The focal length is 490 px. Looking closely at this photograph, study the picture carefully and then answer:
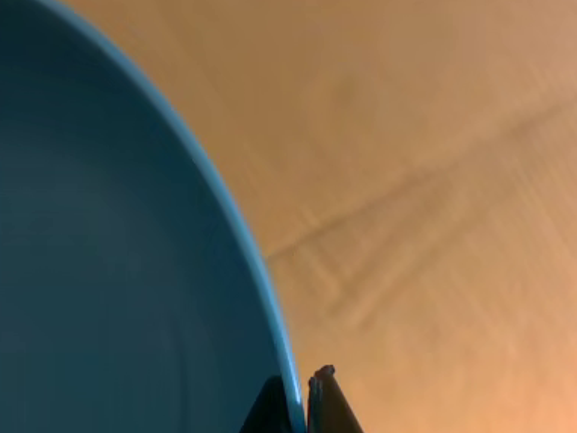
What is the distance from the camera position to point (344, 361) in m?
0.471

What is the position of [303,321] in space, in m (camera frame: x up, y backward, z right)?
(-0.099, -0.461, 0.015)

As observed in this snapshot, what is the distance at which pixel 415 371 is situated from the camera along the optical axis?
1.498 ft

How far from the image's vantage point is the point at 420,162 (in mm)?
367

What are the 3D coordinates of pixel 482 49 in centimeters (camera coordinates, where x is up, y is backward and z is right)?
(10.9, -32.4, 12.7)

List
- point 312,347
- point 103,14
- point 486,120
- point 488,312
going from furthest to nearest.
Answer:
point 312,347 > point 488,312 > point 103,14 > point 486,120

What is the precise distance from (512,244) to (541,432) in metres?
0.204

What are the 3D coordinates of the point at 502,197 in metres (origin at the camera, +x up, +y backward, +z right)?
(0.014, -0.366, 0.159)

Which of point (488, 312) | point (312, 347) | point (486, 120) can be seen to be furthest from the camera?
point (312, 347)

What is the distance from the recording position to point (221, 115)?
0.385m

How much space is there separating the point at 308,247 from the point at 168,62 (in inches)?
7.28

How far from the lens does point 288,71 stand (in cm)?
35.8

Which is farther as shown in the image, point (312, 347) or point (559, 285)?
point (312, 347)

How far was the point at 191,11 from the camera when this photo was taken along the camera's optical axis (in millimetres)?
354

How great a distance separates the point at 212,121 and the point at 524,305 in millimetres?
293

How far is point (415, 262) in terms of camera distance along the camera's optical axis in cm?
40.7

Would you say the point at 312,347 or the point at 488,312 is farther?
the point at 312,347

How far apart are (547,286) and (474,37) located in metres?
0.204

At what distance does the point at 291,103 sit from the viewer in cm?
36.8

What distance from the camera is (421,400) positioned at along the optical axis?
0.470 metres

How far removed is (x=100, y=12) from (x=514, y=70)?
0.972 feet

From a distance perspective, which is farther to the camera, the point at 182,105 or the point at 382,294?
the point at 382,294

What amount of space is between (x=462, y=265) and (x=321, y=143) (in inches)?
6.00
